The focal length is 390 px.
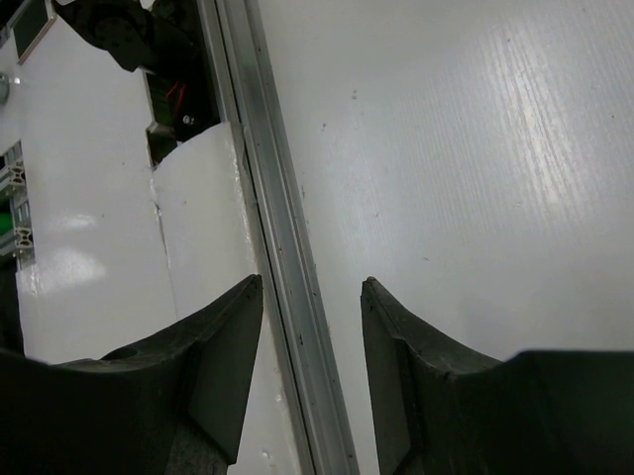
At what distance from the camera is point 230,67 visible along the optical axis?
459 mm

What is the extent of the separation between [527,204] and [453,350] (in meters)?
0.24

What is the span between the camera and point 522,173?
0.29 metres

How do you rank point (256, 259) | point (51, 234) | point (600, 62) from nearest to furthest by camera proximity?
point (600, 62) → point (256, 259) → point (51, 234)

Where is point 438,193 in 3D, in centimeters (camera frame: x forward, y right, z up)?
(31.8, 9.2, 3.4)

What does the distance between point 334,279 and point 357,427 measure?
0.14 metres

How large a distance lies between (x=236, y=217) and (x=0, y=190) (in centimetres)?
58.1

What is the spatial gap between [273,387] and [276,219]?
175 mm

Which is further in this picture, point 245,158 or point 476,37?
point 245,158

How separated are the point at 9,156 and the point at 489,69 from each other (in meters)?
0.87

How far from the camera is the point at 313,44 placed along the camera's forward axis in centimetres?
38.4

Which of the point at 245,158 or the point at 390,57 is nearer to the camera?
the point at 390,57

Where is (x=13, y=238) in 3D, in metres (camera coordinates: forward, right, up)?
(0.691, -0.561, -0.008)

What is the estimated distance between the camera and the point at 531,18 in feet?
0.93

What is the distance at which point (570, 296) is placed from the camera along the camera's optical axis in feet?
0.88

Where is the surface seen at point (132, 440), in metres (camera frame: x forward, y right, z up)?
(0.058, -0.029, -0.031)

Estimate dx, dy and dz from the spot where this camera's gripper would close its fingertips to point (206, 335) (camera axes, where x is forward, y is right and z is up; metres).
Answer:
(-0.062, -0.021, -0.004)

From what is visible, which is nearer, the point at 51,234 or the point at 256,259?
the point at 256,259

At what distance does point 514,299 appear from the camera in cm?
28.8

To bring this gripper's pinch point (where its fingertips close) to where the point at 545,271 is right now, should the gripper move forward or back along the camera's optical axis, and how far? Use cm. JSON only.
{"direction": "forward", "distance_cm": 12.8}

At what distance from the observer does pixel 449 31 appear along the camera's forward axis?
314mm

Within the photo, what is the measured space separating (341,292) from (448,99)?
0.19 metres

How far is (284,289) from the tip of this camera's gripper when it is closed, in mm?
265

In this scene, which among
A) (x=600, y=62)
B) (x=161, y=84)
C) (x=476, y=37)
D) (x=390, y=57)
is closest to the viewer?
(x=600, y=62)

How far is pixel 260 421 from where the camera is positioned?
409mm

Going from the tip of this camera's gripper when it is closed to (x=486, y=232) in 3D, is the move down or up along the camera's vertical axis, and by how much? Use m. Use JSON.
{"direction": "up", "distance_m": 0.021}

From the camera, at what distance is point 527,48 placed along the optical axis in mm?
284
